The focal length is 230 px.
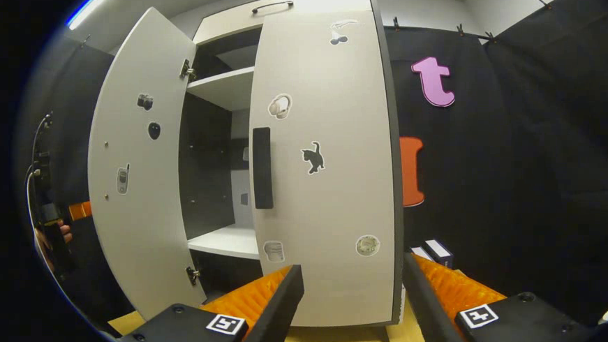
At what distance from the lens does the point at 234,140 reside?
780 mm

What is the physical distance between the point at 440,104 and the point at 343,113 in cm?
69.9

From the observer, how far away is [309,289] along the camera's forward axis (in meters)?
0.390

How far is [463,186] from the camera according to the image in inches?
30.06

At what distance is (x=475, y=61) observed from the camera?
2.447ft

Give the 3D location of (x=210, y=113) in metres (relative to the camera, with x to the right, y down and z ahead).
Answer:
(-0.306, -0.203, 0.650)

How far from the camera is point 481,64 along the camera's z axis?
0.736 meters

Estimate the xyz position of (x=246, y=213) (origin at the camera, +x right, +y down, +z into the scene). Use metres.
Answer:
(-0.210, 0.170, 0.773)

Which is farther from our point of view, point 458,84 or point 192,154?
point 458,84

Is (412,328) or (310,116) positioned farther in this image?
(412,328)

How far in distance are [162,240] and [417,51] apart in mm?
1276

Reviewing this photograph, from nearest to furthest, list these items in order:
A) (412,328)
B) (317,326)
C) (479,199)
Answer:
(317,326)
(412,328)
(479,199)

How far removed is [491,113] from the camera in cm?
72.1

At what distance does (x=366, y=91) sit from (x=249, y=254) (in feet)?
1.503

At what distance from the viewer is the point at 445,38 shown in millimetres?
801

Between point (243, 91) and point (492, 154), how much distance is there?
1.028 meters

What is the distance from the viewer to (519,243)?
0.606m

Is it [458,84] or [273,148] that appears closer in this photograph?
[273,148]

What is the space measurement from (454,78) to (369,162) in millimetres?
853

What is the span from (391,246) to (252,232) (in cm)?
43.9

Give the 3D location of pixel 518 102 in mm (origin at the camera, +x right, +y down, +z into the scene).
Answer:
(956, -362, 610)

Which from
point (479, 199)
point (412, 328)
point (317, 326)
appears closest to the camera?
point (317, 326)

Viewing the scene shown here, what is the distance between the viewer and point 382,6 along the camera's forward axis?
1124 millimetres
